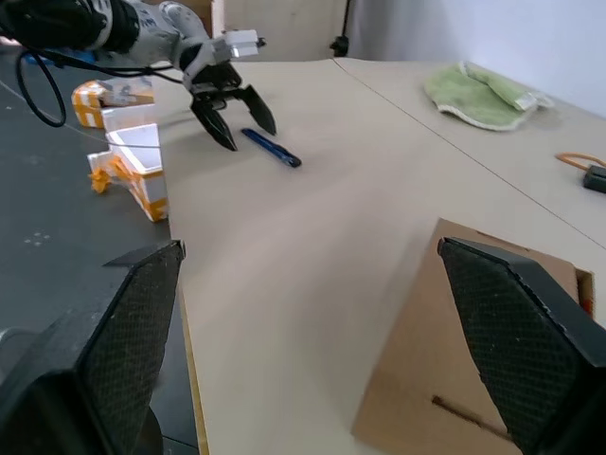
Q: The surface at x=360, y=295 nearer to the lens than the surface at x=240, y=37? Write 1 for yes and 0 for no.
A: 1
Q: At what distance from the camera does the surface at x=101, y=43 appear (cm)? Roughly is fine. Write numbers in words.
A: thirty-six centimetres
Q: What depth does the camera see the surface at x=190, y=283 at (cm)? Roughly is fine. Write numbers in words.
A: twenty-nine centimetres
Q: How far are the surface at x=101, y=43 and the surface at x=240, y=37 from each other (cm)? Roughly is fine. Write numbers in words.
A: fourteen centimetres
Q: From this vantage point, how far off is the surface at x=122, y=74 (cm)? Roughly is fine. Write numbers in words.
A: forty-three centimetres
